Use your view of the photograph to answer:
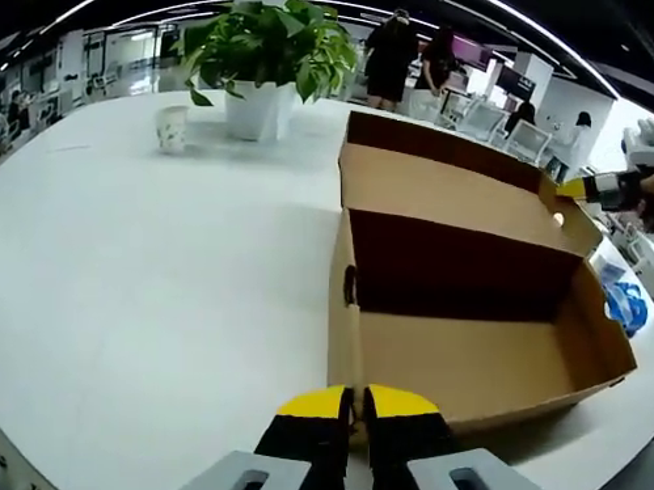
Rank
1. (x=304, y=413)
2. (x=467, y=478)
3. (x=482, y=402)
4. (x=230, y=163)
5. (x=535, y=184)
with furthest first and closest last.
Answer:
(x=230, y=163)
(x=535, y=184)
(x=482, y=402)
(x=304, y=413)
(x=467, y=478)

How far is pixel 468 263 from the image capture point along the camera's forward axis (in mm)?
227

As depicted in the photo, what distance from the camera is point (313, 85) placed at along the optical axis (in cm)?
39.5

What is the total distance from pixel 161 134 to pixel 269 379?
1.531 feet

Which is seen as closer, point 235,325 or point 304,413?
point 304,413

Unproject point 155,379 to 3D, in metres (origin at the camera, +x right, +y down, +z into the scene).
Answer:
(-0.139, 0.100, 0.169)

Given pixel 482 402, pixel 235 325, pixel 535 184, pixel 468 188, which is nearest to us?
pixel 482 402

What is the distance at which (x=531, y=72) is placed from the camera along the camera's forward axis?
4.119m

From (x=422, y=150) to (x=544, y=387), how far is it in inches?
12.01

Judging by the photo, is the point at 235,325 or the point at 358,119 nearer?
the point at 235,325

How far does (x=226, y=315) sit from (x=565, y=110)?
7116 mm

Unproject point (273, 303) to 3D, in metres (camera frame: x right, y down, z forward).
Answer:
(-0.049, 0.052, 0.245)

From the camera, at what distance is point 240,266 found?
0.896ft

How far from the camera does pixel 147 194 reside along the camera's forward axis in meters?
0.348

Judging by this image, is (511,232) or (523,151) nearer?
(511,232)

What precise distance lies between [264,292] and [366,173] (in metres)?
0.157

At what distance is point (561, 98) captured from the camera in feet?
12.911

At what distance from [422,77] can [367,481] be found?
2.919 meters

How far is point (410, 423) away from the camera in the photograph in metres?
0.073

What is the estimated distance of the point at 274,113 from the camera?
49.6 centimetres

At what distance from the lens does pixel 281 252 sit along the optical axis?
29.7cm

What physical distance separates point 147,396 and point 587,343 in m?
0.421

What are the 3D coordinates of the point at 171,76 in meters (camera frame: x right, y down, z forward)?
(-3.156, -3.324, 4.065)
